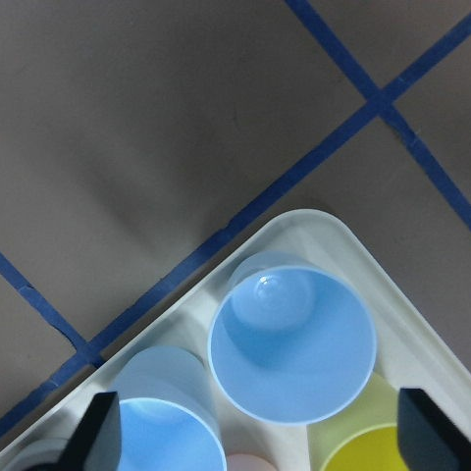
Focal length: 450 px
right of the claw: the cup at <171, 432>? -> No
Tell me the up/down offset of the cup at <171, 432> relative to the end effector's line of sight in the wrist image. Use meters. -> Shift 0.072 meters down to line up.
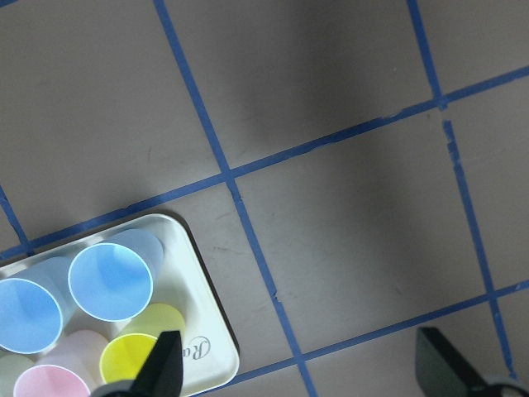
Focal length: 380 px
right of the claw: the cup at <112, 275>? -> No
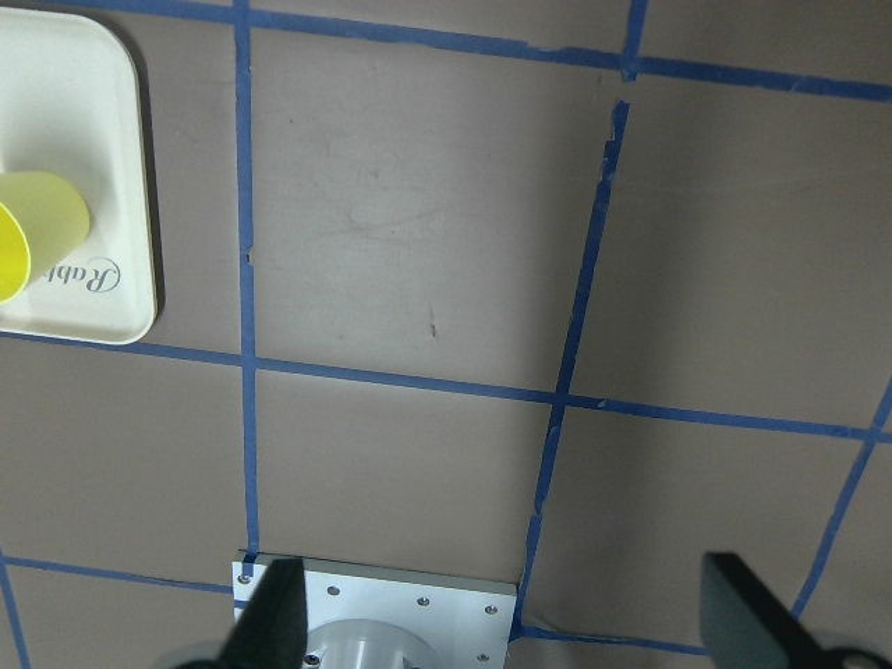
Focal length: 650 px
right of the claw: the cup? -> No
